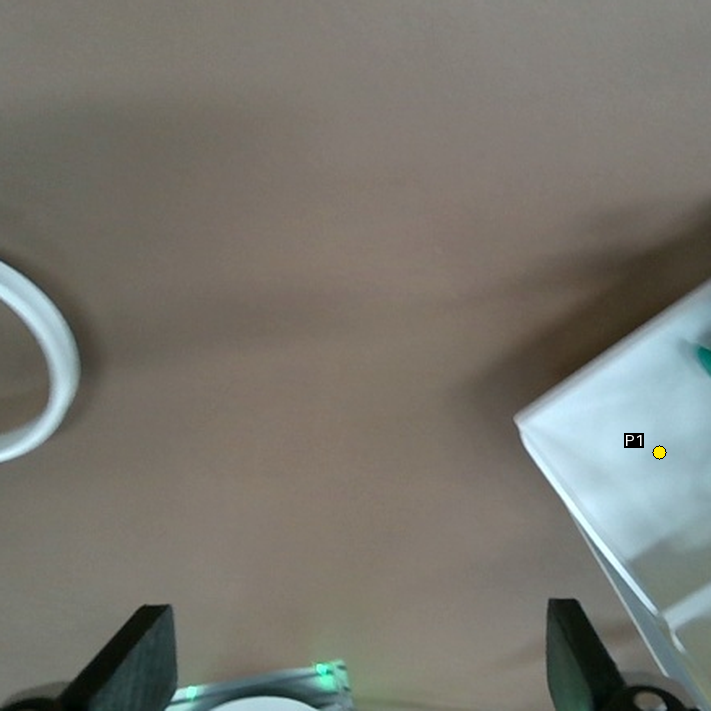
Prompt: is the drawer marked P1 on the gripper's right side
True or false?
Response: True

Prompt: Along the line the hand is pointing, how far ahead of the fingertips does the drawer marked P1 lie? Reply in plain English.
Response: Looking down the gripper's axis, the fingertips are behind the drawer marked P1 by 0.322 meters.

